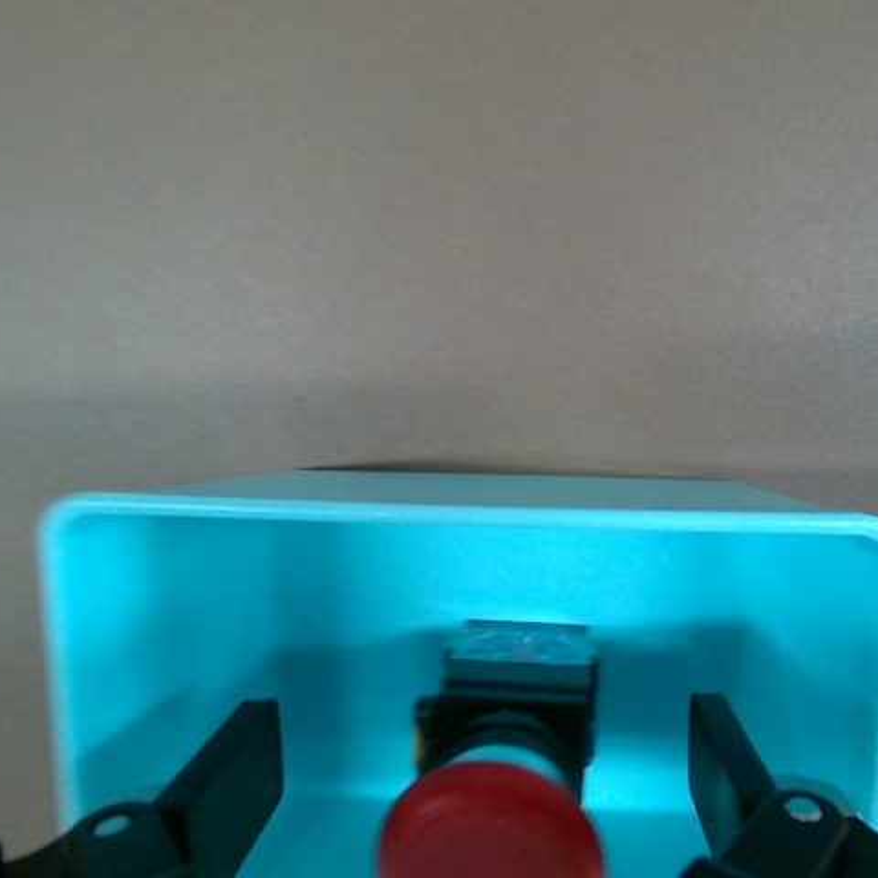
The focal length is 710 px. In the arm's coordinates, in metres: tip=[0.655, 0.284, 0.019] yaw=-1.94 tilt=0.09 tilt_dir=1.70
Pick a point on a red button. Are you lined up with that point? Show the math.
Red button: at (492, 836)
Going straight down, the gripper lands at: (488, 715)
Gap right in the image ≈ 0.008 m
Gap up in the image ≈ 0.006 m, ignoring height (the point only appears below the landing spot because of the viewpoint)
Image right, in the arm's axes = (cos(yaw), sin(yaw)) = (cos(-1.94), sin(-1.94)) = (-0.361, -0.933)
Image up, in the arm's axes = (-sin(yaw), cos(yaw)) = (0.933, -0.361)
Move = gap right × image right + gap up × image up = 0.008 × (-0.361, -0.933) + 0.006 × (0.933, -0.361) = (0.003, -0.010) m
Goal = tip + move = (0.655, 0.284) + (0.003, -0.010) = (0.658, 0.274) m
Distance to move = √(0.003² + (-0.010)²) = 0.010 m
Lined up (within 0.02 m)? 0.010 < 0.02, so yes
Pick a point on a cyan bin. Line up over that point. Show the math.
Cyan bin: at (472, 520)
Going straight down, the gripper lands at: (488, 715)
Gap right in the image ≈ 0.005 m, ignoring height (the point only appears left of the landing spot because of the viewpoint)
Gap up in the image ≈ 0.054 m
Image right, in the arm's axes = (cos(yaw), sin(yaw)) = (cos(-1.94), sin(-1.94)) = (-0.361, -0.933)
Image up, in the arm's axes = (-sin(yaw), cos(yaw)) = (0.933, -0.361)
Move = gap right × image right + gap up × image up = 0.005 × (-0.361, -0.933) + 0.054 × (0.933, -0.361) = (0.049, -0.024) m
Goal = tip + move = (0.655, 0.284) + (0.049, -0.024) = (0.704, 0.260) m
Distance to move = √(0.049² + (-0.024)²) = 0.055 m
Lined up already (within 0.02 m)? 0.055 ≥ 0.02, so no
